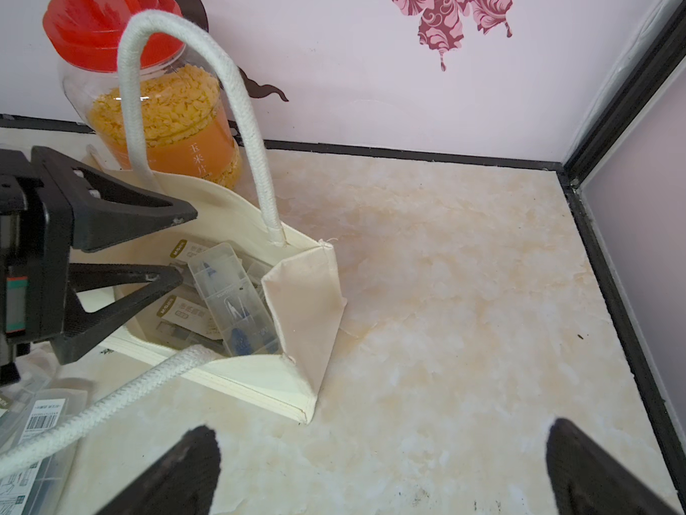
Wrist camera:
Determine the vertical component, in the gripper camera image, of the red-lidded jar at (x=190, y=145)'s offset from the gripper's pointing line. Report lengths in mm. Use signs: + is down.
-19
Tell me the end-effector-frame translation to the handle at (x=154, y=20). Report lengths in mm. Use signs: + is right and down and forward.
-132, -111, 163
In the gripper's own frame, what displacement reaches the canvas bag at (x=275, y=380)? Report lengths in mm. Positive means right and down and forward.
-88, 119, 136
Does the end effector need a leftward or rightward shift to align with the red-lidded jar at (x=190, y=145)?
left
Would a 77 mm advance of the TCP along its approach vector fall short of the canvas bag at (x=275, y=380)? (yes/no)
yes
